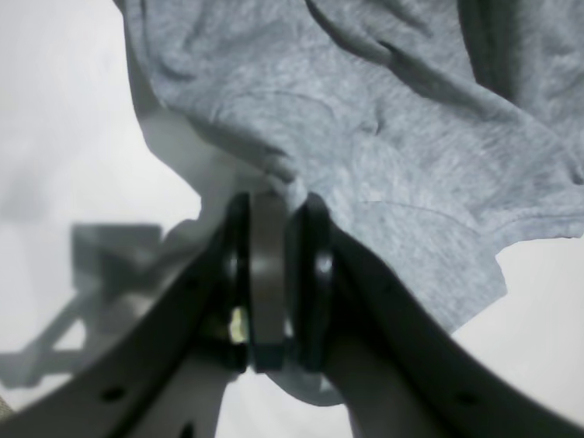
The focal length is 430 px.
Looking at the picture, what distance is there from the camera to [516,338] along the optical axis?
303 mm

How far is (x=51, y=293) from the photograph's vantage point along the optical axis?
206 mm

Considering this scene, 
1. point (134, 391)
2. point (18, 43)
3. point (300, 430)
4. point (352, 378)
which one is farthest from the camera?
point (300, 430)

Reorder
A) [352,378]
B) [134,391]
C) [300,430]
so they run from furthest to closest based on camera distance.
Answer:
[300,430], [352,378], [134,391]

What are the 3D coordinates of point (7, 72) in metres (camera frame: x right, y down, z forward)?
(-0.125, -0.064, 0.187)

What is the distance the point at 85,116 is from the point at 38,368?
127mm

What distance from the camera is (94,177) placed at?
0.204 meters

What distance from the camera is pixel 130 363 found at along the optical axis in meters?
0.063

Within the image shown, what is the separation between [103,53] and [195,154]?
61 mm

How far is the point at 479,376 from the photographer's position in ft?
0.202

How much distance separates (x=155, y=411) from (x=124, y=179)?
0.171 meters

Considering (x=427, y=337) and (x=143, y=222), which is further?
(x=143, y=222)

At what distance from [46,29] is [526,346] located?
35.1cm

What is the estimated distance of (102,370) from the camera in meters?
0.062

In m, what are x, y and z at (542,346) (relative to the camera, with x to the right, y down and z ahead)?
(0.185, 0.095, 0.313)

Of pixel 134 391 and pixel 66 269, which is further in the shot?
pixel 66 269

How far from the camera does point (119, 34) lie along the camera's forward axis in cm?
19.8

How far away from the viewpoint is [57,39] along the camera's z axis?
19.1cm

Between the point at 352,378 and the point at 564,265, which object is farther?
the point at 564,265

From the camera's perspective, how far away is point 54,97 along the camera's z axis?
0.635 ft

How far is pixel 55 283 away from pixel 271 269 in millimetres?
161

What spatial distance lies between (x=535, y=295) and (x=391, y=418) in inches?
11.16

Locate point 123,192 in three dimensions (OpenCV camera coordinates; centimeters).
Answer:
(-8.3, -1.3, 20.9)
